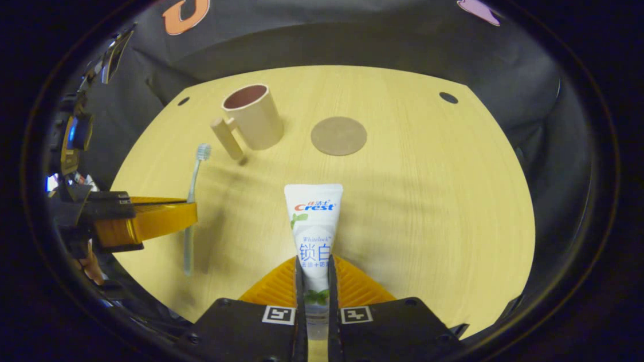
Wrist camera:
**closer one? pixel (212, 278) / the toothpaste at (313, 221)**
The toothpaste at (313, 221) is in front.

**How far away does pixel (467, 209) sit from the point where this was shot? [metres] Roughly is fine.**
0.20 m.

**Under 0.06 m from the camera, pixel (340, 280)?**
Nope.

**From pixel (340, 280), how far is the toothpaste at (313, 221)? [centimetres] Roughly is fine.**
It comes to 6 cm.

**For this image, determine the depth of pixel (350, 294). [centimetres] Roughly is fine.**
It's about 9 cm away.

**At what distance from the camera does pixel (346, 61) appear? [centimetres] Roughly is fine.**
I'd say 45 cm.

